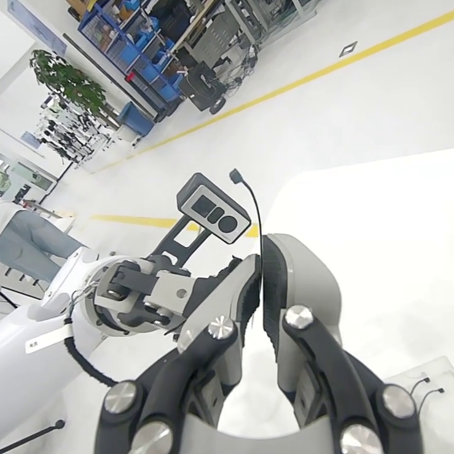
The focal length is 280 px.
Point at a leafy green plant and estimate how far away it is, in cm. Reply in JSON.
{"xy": [54, 73], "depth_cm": 441.1}
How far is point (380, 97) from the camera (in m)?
1.685
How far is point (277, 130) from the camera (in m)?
2.270
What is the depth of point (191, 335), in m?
0.088
